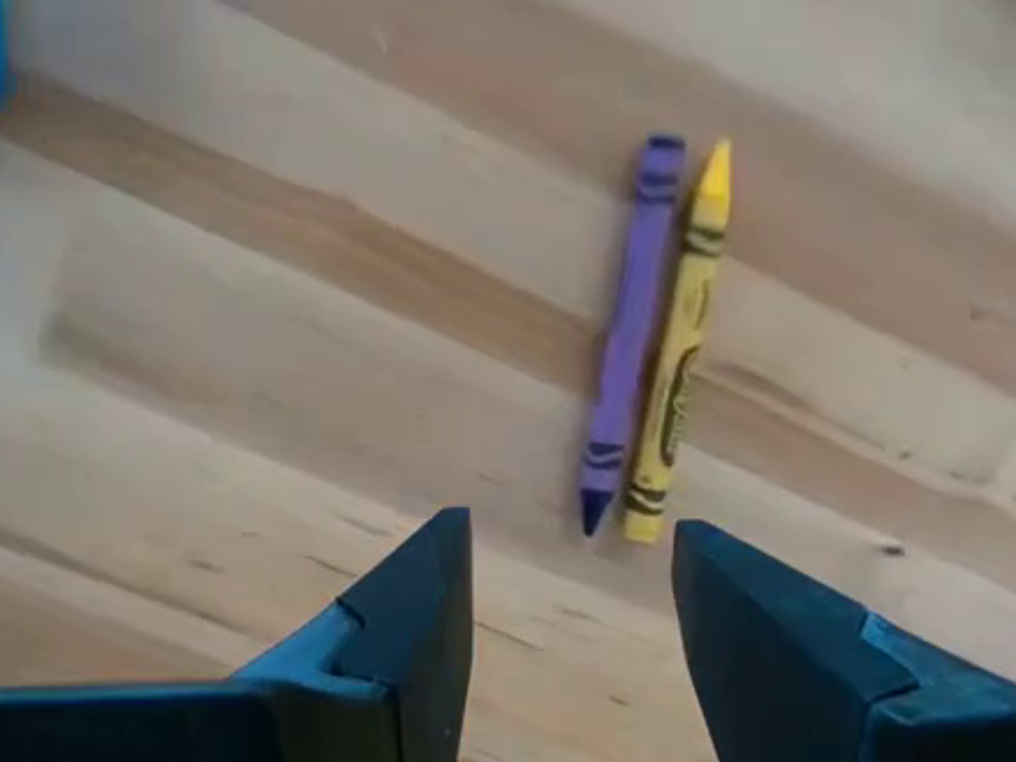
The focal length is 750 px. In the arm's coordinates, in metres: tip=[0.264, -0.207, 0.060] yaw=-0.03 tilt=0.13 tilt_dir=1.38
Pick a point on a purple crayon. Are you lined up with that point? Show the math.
Purple crayon: at (612, 425)
Where the gripper would land: (558, 424)
Gap right in the image ≈ 0.012 m
Gap up in the image ≈ 0.001 m
Image right, in the arm's axes = (cos(yaw), sin(yaw)) = (cos(-0.03), sin(-0.03)) = (1.000, -0.030)
Image up, in the arm's axes = (-sin(yaw), cos(yaw)) = (0.030, 1.000)
Move = gap right × image right + gap up × image up = 0.012 × (1.000, -0.030) + 0.001 × (0.030, 1.000) = (0.012, 0.001) m
Target = tip + move = (0.264, -0.207) + (0.012, 0.001) = (0.276, -0.206) m
Length of the move = √(0.012² + 0.001²) = 0.012 m
Lined up (within 0.02 m)? 0.012 < 0.02, so yes
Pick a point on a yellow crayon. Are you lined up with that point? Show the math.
Yellow crayon: at (663, 425)
Where the gripper would land: (558, 424)
Gap right in the image ≈ 0.024 m
Gap up in the image ≈ 0.002 m
Image right, in the arm's axes = (cos(yaw), sin(yaw)) = (cos(-0.03), sin(-0.03)) = (1.000, -0.030)
Image up, in the arm's axes = (-sin(yaw), cos(yaw)) = (0.030, 1.000)
Move = gap right × image right + gap up × image up = 0.024 × (1.000, -0.030) + 0.002 × (0.030, 1.000) = (0.024, 0.001) m
Target = tip + move = (0.264, -0.207) + (0.024, 0.001) = (0.288, -0.206) m
Length of the move = √(0.024² + 0.001²) = 0.024 m
Lined up (within 0.02 m)? 0.024 ≥ 0.02, so no
